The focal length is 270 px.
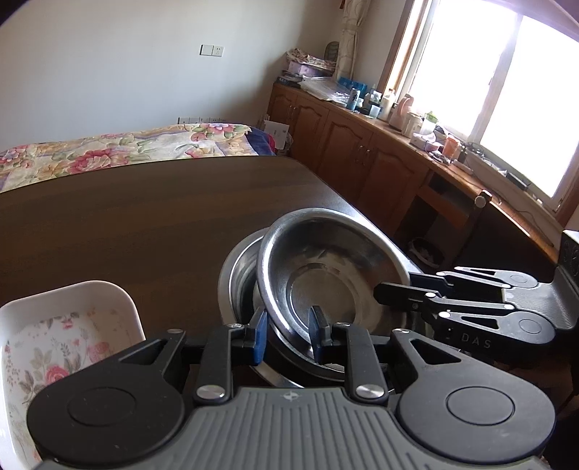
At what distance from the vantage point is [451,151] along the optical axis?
1173mm

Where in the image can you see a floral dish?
[54, 325]

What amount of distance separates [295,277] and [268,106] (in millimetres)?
2289

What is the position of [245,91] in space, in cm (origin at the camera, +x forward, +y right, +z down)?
(189.5, -38.4, -131.0)

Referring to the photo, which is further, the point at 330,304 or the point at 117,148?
the point at 117,148

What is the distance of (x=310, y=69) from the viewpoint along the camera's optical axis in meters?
1.718

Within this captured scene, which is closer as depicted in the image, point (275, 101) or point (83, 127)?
point (83, 127)

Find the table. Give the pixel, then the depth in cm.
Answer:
(126, 224), 27.0 cm

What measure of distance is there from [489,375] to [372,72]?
2.111m

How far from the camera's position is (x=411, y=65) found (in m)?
1.432

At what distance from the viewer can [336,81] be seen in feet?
5.670

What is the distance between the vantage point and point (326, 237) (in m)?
0.224

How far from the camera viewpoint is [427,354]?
81mm

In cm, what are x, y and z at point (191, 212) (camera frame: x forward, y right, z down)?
(31.9, -12.7, -5.1)

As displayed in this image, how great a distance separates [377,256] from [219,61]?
6.844 feet

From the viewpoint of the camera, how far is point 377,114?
1.535 metres

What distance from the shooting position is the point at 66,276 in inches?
7.58

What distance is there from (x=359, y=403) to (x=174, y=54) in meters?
2.133

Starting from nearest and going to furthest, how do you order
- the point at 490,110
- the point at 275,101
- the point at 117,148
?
1. the point at 117,148
2. the point at 490,110
3. the point at 275,101
